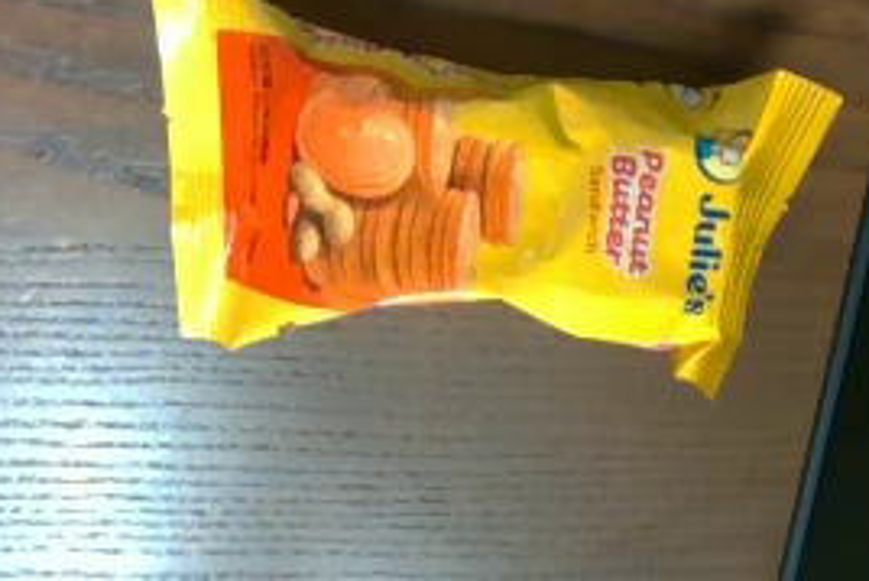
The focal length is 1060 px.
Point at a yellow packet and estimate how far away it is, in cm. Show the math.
Position in the image: (393, 176)
Edges: (174, 158), (764, 248)
Size in the image = sqrt((764 - 174)**2 + (248 - 158)**2) = 597 px
True size ~ 11.2 cm
Distance = focal length * true size / size in the image = 1060 * 11.2 / 597 = 19.9 cm
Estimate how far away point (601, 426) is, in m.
0.241
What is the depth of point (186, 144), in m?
0.189
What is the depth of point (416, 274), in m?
0.186
